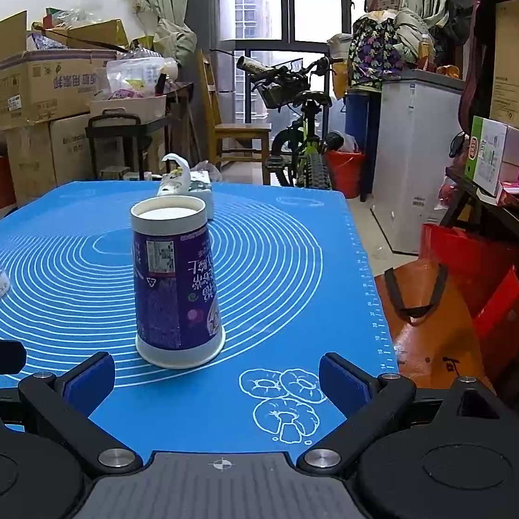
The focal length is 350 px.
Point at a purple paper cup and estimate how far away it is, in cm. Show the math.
Position in the image: (180, 331)
Endpoints: (174, 195), (181, 368)
Size in pixels = √((181 − 174)² + (368 − 195)²) = 173 px
Actual size ≈ 13.8 cm
Depth = focal length × actual size / size in pixels = 350 × 13.8 / 173 = 27.9 cm
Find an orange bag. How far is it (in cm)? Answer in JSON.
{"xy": [429, 320], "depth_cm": 61.2}
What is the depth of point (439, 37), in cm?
131.9
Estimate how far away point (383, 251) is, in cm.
146.1
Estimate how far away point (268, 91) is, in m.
1.439
